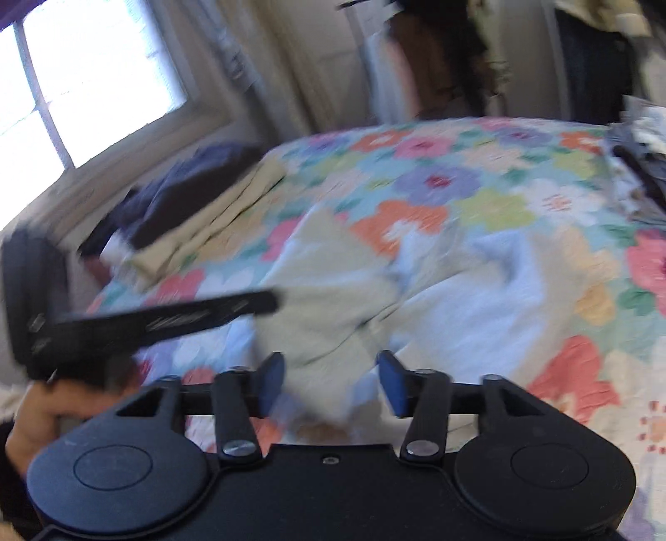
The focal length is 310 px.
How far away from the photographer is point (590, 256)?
0.27m

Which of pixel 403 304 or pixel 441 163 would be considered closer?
pixel 403 304

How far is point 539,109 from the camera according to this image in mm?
896

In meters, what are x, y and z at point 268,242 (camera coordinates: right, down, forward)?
(-0.104, -0.081, 0.523)

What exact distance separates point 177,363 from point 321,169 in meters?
0.56

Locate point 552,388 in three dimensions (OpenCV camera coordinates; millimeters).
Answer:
(183, 81, 198)

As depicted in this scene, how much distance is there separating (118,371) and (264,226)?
460 millimetres

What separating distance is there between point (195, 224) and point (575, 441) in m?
0.67

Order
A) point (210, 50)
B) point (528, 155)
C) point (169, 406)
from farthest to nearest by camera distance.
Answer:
point (210, 50) > point (528, 155) > point (169, 406)

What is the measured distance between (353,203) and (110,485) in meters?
0.53

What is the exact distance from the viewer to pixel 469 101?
92.1 centimetres

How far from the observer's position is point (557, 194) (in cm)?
37.0

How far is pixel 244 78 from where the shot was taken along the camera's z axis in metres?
1.21

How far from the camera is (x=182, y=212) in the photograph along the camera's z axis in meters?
0.58

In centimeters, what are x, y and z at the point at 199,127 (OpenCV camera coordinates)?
(-60.0, -75.3, 120.9)

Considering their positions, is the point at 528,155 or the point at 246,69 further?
the point at 246,69

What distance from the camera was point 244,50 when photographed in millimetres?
1063

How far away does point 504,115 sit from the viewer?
932 millimetres

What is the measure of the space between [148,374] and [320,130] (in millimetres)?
1397

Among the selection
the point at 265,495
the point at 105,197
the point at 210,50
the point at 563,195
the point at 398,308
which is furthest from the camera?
the point at 210,50

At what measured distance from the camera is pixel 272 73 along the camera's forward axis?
1.15m

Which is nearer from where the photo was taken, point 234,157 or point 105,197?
point 234,157

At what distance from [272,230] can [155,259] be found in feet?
0.78
